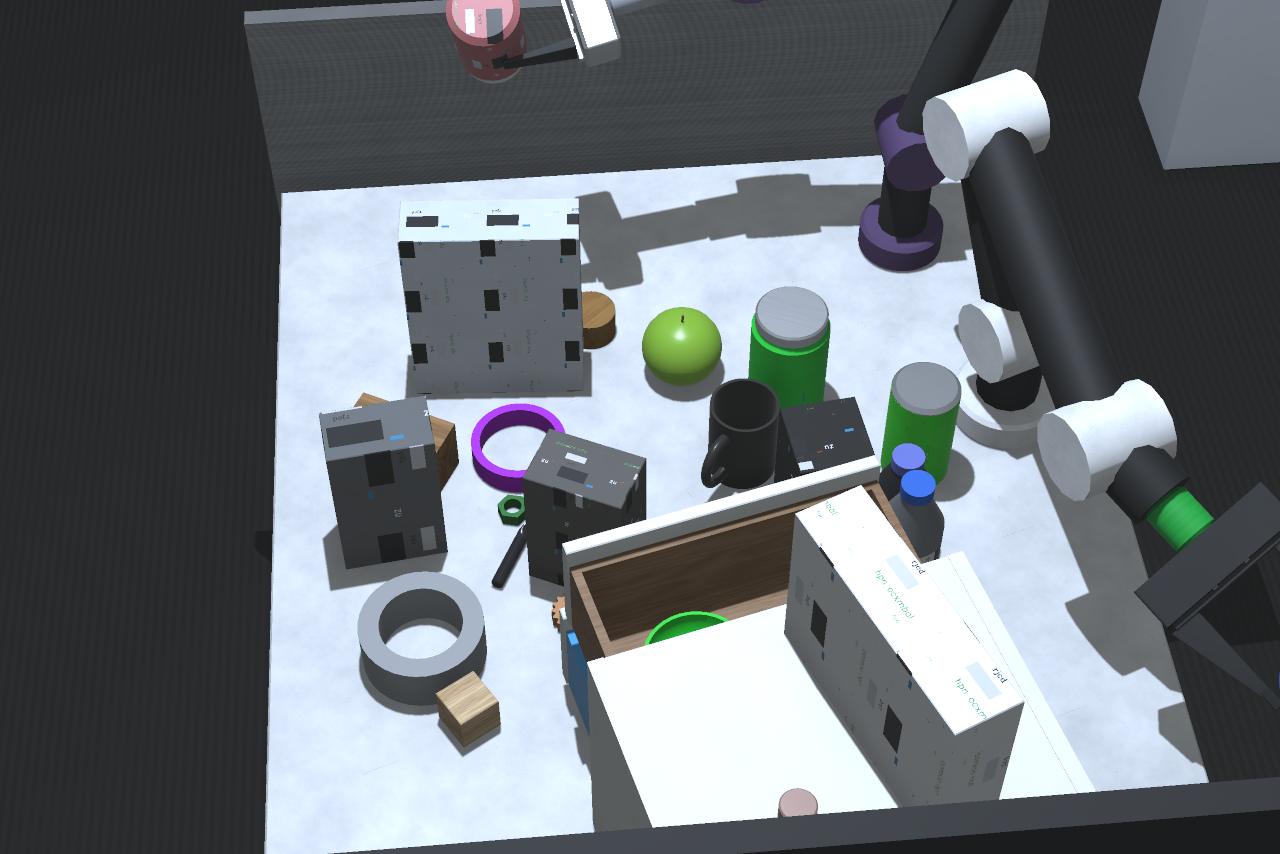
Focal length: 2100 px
What's the camera's distance to the can @ x=923, y=414, in cm? Digits only.
=> 195
What distance is there between the surface at x=433, y=555 and the can @ x=923, y=414, in cm? Digits only.
=> 48
Given the box @ x=384, y=481 and the surface at x=669, y=751, return the one closer to the camera.
=> surface at x=669, y=751
Distance of the surface at x=433, y=555 from the lens, in cm? Digits only.
=> 199
